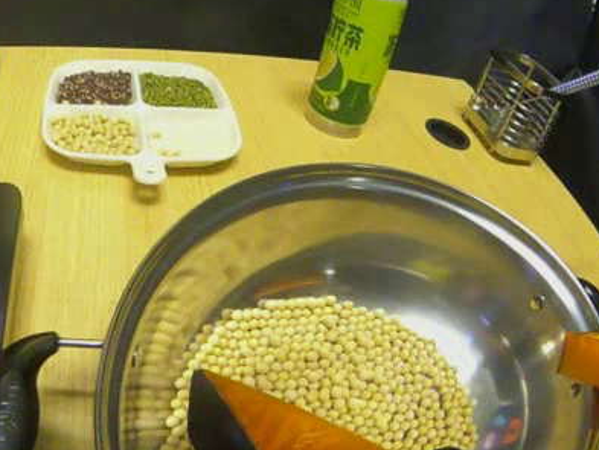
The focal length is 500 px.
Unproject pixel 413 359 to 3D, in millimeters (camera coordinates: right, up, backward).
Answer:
(69, -81, -259)

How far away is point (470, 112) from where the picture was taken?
507 mm

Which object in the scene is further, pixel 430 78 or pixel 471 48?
pixel 471 48

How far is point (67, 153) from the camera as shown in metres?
0.30

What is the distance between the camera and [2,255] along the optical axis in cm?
19.1

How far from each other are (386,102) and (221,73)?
0.17 metres

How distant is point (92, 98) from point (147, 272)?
0.25m

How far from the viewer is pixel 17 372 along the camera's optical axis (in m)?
0.14

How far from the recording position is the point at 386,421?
0.23 m

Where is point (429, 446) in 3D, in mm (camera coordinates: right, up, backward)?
(80, -124, -224)

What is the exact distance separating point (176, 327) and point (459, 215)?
17.0 cm

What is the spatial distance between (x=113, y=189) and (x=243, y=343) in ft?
0.50

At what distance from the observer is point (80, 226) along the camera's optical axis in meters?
0.27

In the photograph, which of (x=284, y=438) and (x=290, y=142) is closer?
(x=284, y=438)

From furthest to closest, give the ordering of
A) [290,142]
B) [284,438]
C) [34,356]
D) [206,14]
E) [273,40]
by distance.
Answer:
[273,40] → [206,14] → [290,142] → [34,356] → [284,438]

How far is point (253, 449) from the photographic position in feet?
0.37

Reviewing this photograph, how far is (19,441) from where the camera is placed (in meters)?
0.13

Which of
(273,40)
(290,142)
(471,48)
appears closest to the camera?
(290,142)

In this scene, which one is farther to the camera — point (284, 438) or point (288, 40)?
point (288, 40)

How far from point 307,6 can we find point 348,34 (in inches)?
10.75

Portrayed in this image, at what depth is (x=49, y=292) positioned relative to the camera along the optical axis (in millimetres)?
235

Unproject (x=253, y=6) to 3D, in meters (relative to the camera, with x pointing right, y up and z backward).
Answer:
(-0.037, 0.303, -0.556)

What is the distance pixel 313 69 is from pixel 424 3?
0.26m
